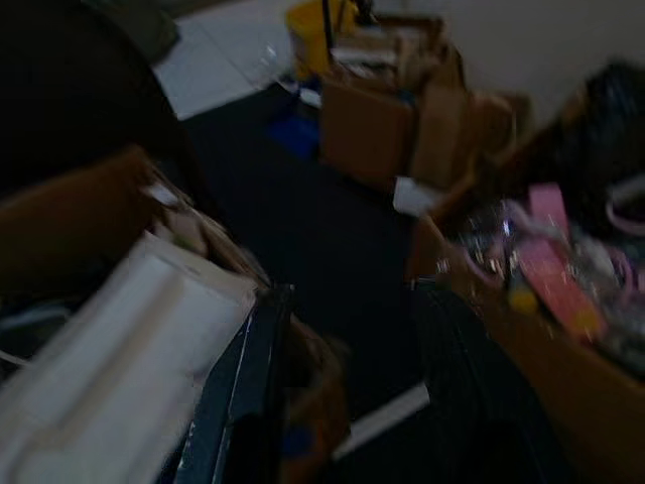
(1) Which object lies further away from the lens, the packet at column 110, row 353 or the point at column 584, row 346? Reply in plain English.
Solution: the point at column 584, row 346
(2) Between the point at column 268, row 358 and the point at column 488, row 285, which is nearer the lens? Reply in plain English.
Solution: the point at column 268, row 358
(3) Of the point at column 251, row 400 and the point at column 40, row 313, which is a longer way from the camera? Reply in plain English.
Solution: That would be the point at column 40, row 313.
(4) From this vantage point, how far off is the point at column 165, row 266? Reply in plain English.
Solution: 0.325 m from the camera.
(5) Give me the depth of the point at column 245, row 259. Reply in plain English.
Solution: Maybe 0.323 m.
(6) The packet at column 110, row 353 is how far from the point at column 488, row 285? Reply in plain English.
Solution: They're about 0.431 m apart.
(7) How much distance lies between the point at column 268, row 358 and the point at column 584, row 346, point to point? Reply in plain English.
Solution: That's roughly 0.519 m.
